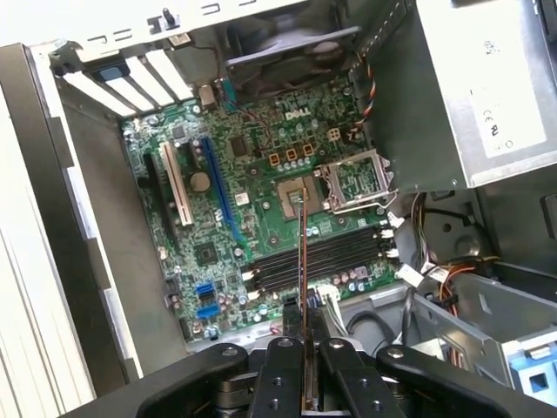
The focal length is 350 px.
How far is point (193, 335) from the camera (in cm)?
36.2
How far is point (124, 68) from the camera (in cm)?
23.2
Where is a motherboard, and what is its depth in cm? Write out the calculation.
Location: (221, 170)
Opposite edges: (152, 231), (383, 171)
Apparent size = √((383 − 152)² + (231 − 171)²) = 239 px
Physical size ≈ 24.5 cm
Depth = focal length × physical size / apparent size = 350 × 24.5 / 239 = 35.9 cm
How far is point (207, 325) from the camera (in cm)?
36.2
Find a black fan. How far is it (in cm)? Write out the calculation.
Location: (294, 47)
Opposite edges: (226, 65), (358, 30)
Apparent size = √((358 − 226)² + (65 − 30)²) = 137 px
Physical size ≈ 8.8 cm
Depth = focal length × physical size / apparent size = 350 × 8.8 / 137 = 22.5 cm
